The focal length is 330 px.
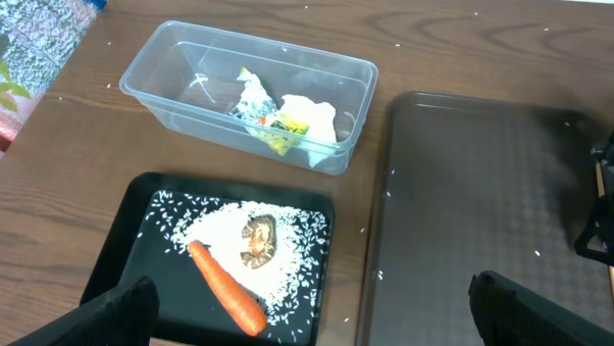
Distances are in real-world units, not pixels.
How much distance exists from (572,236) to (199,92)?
55.5 cm

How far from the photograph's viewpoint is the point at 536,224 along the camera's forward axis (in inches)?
15.76

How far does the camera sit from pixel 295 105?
1.585ft

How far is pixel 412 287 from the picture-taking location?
1.255 ft

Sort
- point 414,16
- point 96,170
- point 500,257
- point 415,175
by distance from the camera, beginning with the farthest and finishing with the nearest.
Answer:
point 414,16 > point 96,170 > point 415,175 > point 500,257

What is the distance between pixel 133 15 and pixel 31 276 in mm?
479

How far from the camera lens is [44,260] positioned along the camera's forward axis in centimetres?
43.8

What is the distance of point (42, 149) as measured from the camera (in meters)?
0.516

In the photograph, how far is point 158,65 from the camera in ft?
1.572

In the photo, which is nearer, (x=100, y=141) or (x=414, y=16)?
(x=100, y=141)

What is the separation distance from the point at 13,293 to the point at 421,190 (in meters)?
0.536

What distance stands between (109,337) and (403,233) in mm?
375

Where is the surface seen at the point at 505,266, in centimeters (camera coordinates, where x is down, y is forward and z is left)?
(11.1, 38.3, -23.4)

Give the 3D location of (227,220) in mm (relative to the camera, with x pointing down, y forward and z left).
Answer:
(62, 434, 103)

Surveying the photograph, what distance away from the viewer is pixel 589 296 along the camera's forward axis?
36.1cm

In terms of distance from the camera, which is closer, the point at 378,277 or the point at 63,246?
the point at 378,277

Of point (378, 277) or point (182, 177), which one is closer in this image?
point (378, 277)

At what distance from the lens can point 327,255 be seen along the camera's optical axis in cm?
40.5

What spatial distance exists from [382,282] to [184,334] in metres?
0.238

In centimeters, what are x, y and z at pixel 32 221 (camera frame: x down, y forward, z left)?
(6.8, 46.4, 38.1)

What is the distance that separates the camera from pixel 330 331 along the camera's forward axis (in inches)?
14.66

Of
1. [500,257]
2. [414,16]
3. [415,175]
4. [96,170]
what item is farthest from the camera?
[414,16]

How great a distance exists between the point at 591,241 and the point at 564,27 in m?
0.382
